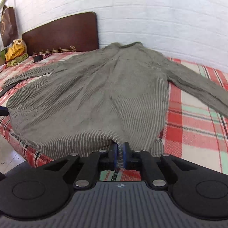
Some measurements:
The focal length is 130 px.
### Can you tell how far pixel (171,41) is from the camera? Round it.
In this image, the depth of pixel (171,41) is roughly 20 inches.

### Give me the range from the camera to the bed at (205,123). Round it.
From the look of it, the bed at (205,123) is 9 inches from the camera.

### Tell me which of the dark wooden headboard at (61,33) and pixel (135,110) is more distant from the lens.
Seen from the camera, of the dark wooden headboard at (61,33) and pixel (135,110) the further one is the dark wooden headboard at (61,33).

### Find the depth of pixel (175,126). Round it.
Pixel (175,126) has a depth from the camera of 9 inches.

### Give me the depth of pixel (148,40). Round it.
In this image, the depth of pixel (148,40) is roughly 22 inches.

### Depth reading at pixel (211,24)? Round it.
Pixel (211,24) has a depth from the camera of 14 inches.

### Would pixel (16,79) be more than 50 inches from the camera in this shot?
No.

